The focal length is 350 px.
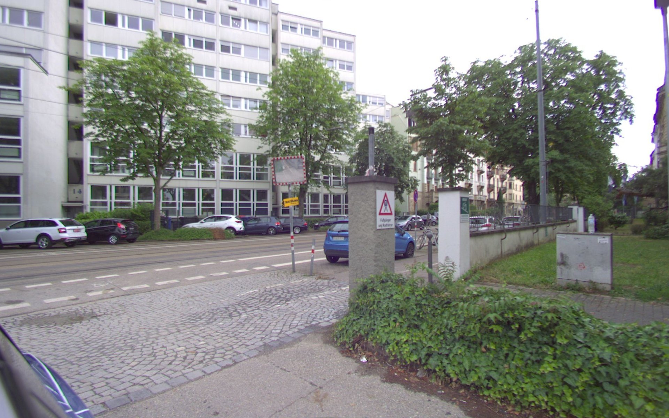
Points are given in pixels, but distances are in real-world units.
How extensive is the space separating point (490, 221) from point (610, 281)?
3.24 meters

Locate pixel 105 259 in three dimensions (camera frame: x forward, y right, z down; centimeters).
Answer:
(1258, -810, 182)

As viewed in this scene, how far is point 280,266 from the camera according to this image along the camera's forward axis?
11.0 m

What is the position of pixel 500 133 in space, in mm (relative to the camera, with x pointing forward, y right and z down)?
(27624, 13644, -5743)

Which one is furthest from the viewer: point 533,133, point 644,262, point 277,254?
point 533,133

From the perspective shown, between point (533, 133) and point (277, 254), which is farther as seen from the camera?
point (533, 133)

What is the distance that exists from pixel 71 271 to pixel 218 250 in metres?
6.16

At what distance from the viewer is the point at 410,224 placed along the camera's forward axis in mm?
32660

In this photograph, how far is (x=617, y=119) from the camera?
2913cm

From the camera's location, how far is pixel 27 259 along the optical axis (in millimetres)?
12674

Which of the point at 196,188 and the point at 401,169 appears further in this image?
the point at 401,169

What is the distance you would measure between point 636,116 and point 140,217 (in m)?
39.8

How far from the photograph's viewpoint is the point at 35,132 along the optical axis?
23.9m

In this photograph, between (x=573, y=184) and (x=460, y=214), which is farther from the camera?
(x=573, y=184)

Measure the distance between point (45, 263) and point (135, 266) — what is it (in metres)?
3.52

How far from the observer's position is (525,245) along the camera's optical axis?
10943 mm

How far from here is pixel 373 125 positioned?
4956 mm

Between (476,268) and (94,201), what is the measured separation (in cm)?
3510

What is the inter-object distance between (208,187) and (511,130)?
28.1m

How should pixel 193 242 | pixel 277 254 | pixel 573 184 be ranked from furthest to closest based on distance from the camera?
pixel 573 184, pixel 193 242, pixel 277 254

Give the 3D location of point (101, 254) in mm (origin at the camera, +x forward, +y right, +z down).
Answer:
(14406, -9450, 1885)

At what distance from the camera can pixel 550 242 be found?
548 inches

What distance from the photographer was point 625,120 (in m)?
29.7
